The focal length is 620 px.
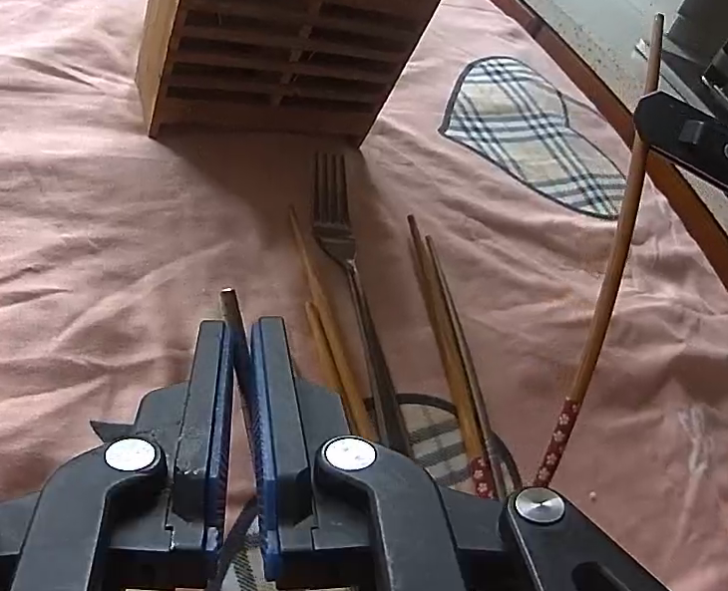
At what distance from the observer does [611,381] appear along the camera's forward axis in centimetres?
34.6

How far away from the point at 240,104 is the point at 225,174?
0.04m

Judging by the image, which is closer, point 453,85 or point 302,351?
point 302,351

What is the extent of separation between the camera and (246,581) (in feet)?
0.67

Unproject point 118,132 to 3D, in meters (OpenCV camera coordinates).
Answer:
(-0.131, -0.086, 0.303)

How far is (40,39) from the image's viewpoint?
1.018 ft

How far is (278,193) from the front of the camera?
0.33 m

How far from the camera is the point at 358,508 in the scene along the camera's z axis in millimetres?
82

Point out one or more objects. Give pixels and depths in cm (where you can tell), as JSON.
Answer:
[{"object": "wooden utensil holder", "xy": [294, 35], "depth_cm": 29.5}, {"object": "dark chopstick", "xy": [231, 314]}]

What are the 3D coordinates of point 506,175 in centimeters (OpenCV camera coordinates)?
(10.6, -8.3, 43.8)

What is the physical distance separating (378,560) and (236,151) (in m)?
0.29

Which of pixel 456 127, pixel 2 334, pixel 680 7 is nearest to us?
pixel 2 334

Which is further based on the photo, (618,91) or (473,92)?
(618,91)

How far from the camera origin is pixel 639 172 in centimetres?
20.8

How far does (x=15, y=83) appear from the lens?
0.923ft

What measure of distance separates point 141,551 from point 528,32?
29.99 inches

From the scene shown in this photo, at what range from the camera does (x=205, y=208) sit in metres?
0.30

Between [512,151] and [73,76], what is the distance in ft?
1.07
